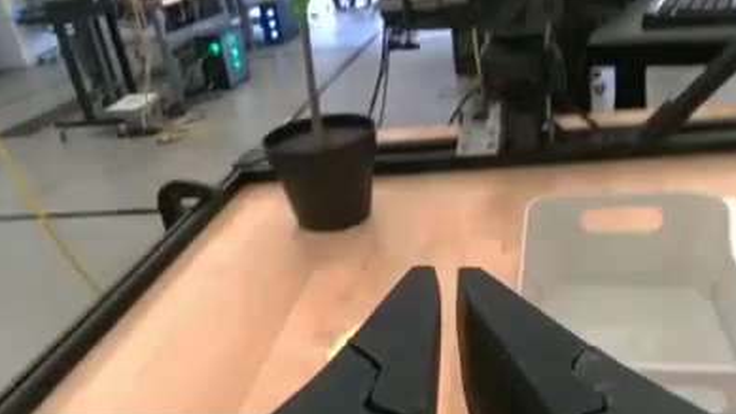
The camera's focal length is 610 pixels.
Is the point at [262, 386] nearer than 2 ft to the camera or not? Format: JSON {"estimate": true}
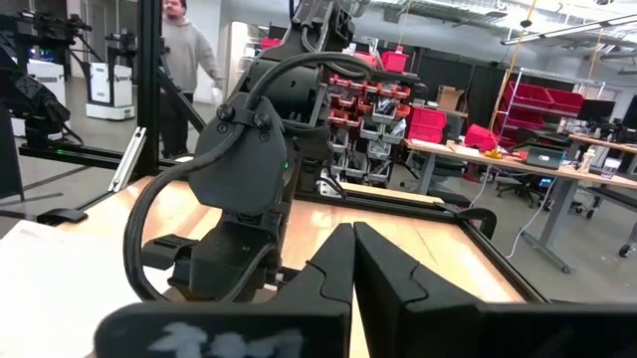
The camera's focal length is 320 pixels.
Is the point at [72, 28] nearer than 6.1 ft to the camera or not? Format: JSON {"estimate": false}
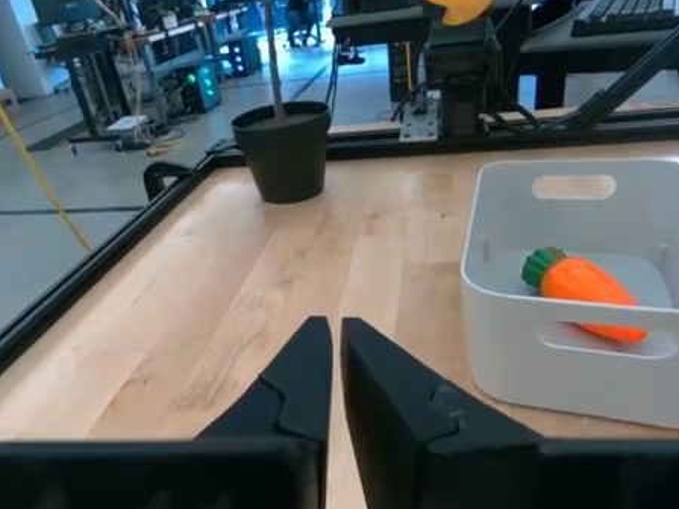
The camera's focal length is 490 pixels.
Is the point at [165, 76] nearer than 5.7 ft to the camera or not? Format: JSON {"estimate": false}
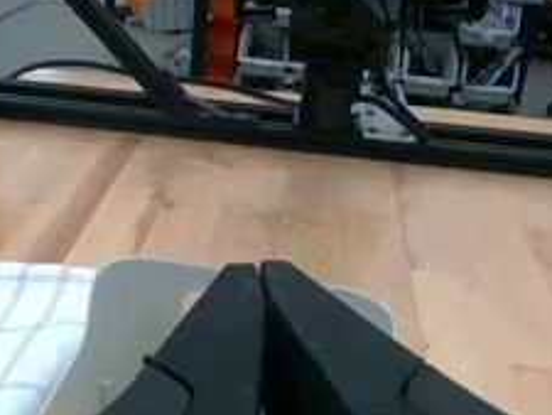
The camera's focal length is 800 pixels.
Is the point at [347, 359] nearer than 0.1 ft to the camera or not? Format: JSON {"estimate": false}
